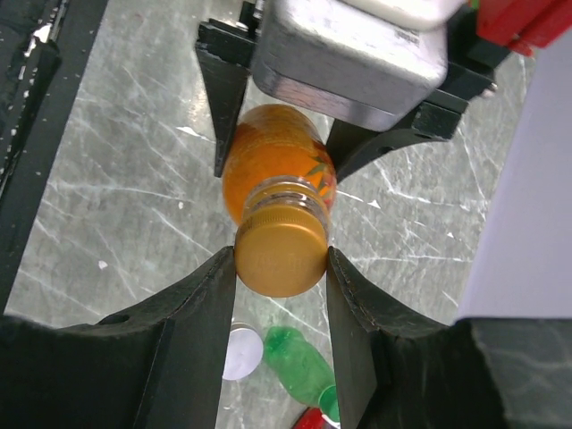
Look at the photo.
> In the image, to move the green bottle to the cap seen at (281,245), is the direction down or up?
up
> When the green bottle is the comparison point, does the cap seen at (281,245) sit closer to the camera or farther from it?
closer
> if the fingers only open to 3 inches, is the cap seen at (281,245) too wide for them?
no
